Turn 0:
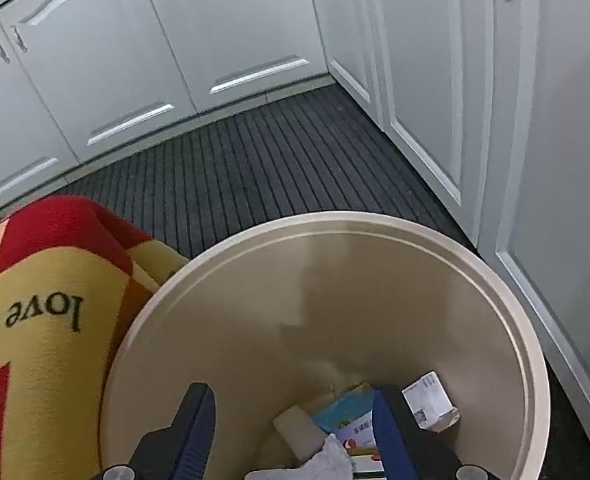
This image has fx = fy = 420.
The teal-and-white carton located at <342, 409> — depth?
16.4 inches
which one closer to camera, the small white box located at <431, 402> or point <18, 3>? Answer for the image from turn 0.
The small white box located at <431, 402>
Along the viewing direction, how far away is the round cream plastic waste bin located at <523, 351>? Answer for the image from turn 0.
8.0 inches
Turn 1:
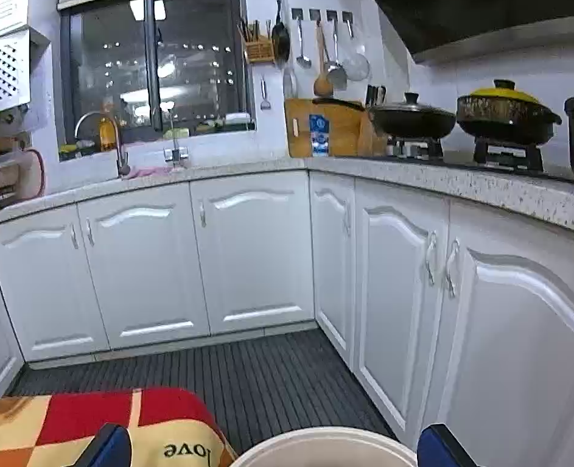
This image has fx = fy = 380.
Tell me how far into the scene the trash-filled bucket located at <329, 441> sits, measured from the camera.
16.7 inches
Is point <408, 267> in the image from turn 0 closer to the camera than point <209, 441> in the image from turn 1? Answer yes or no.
Yes
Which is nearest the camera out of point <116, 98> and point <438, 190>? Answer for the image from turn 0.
Point <438, 190>
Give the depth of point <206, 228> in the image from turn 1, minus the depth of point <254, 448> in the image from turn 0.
41.6 inches
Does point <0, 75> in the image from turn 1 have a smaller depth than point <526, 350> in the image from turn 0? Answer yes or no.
No
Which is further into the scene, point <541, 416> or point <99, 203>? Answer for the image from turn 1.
Point <99, 203>
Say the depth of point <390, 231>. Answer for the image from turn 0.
11.2 inches
